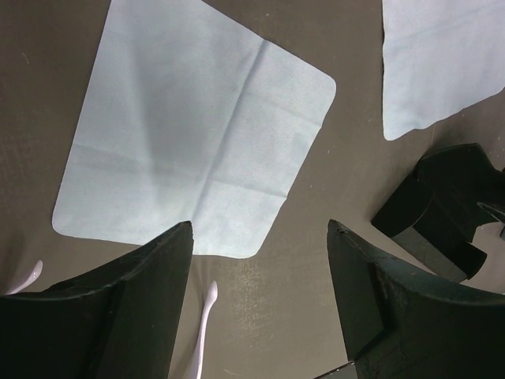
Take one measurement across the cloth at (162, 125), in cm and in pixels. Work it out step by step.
Physical size: about 13.4 cm
Edge pixels: (84, 104), (300, 164)
Size in pixels = sqrt((300 - 84)^2 + (164 - 104)^2) = 224 px
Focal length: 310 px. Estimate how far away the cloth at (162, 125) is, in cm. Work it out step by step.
Distance from the camera = focal length * physical size / size in pixels = 310 * 13.4 / 224 = 18.5 cm
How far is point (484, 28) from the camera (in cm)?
23.1
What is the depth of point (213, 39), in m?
0.16
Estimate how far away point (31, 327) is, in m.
0.05
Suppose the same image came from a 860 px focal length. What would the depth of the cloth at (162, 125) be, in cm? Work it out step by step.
Distance from the camera = focal length * physical size / size in pixels = 860 * 13.4 / 224 = 51.4 cm
